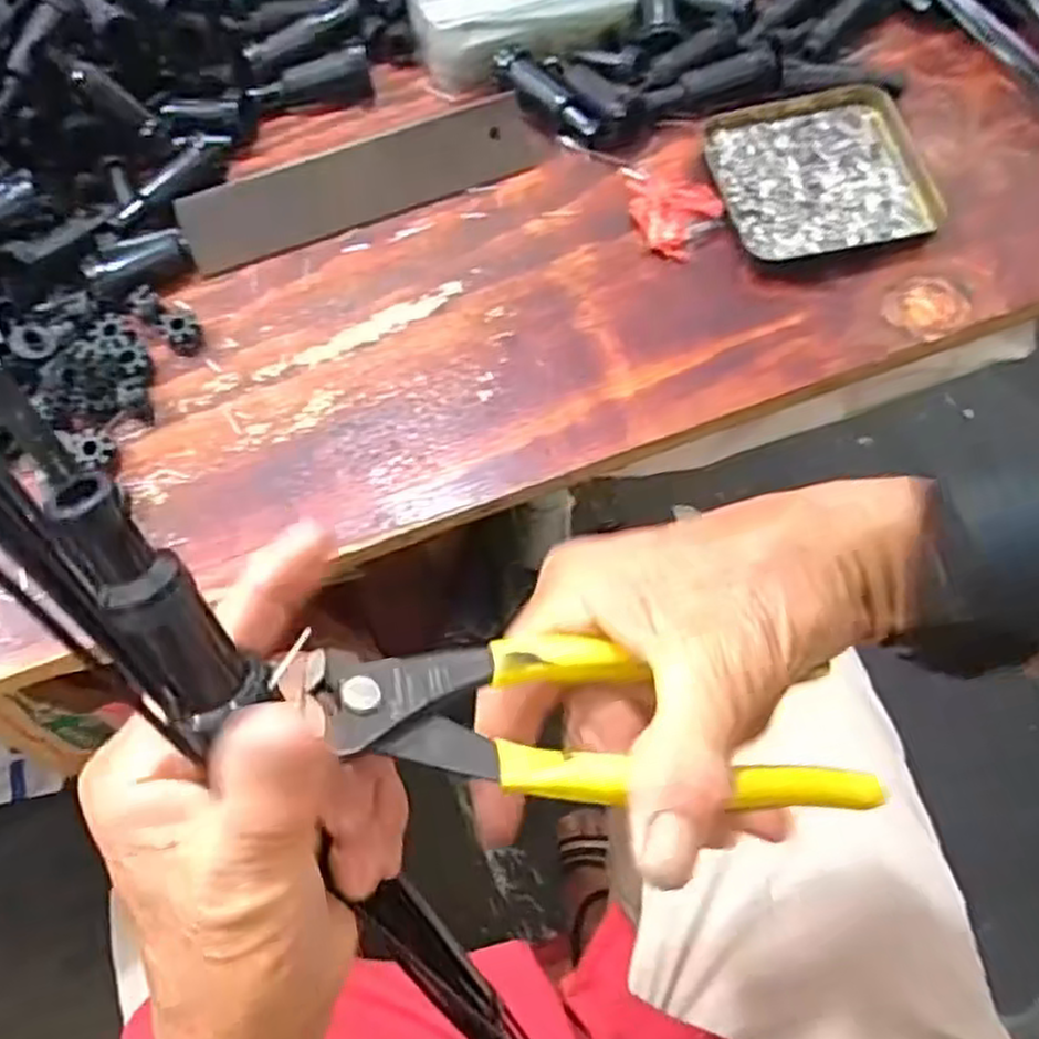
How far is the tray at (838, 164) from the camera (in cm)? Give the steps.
Opposite edges: (720, 196), (918, 153)
Actual size ≈ 9.9 cm
Size in the image = √((918 - 720)² + (196 - 153)²) = 203 px
Focal length ≈ 860 px
Distance from the camera = focal length · actual size / size in the image = 860 · 9.9 / 203 = 41.9 cm
